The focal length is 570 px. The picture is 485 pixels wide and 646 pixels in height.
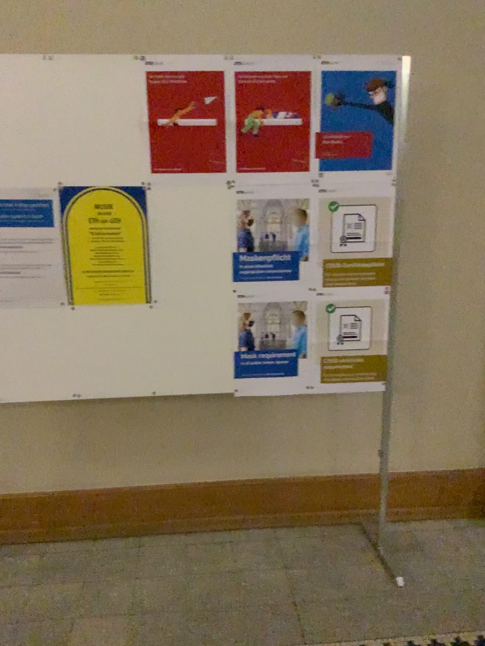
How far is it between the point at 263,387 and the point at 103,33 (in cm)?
145

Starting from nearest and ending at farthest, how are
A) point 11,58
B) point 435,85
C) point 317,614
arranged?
point 11,58, point 317,614, point 435,85

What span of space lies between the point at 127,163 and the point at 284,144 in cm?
55

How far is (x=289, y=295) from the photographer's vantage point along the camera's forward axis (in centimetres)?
213

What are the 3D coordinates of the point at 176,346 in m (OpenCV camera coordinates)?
(-0.25, 0.09, 2.14)

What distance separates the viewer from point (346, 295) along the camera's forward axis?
84.5 inches

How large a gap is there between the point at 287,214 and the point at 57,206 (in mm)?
807

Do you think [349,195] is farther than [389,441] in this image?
No

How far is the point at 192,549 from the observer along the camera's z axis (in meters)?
2.42

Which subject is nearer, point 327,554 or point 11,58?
point 11,58

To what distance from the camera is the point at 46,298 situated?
2044mm

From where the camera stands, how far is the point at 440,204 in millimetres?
2380

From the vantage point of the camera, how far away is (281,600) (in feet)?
6.94

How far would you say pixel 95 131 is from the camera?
76.0 inches

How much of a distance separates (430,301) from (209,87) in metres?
1.28

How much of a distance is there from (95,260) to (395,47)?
1.42m

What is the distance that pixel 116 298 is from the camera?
2070 millimetres

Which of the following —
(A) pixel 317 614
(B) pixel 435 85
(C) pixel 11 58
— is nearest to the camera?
(C) pixel 11 58

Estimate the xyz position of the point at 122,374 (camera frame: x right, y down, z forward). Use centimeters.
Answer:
(-45, 19, 214)

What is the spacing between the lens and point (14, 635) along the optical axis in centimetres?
197

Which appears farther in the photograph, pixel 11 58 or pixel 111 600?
pixel 111 600

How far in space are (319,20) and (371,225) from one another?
83 centimetres

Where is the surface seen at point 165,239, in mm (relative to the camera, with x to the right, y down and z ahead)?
(-275, -300, 2039)
